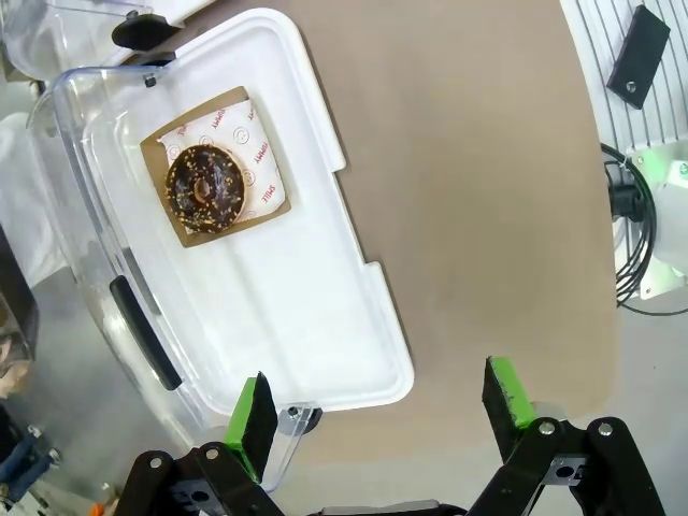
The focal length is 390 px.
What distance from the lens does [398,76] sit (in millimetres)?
334

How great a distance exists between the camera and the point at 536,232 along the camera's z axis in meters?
0.367

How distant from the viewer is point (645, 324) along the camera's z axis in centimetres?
102.1

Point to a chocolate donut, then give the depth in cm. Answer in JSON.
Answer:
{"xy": [205, 190], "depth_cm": 38.0}

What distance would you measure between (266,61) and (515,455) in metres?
0.370

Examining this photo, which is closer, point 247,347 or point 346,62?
point 346,62

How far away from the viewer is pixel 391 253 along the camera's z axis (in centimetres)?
40.3

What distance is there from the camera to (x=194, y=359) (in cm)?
49.7

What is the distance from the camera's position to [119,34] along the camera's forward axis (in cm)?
28.4

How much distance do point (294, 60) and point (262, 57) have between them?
0.039 metres

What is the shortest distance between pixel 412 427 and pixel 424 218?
29.1 centimetres

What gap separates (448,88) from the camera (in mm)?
330

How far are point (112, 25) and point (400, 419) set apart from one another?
62.2 centimetres

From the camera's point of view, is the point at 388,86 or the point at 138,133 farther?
the point at 138,133

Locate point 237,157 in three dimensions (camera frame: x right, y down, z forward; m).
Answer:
(-0.108, -0.109, 0.378)

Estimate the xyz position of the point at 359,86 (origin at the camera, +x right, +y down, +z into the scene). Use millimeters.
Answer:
(16, -168, 344)

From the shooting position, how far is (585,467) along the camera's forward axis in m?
0.082

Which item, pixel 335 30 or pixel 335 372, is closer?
pixel 335 30
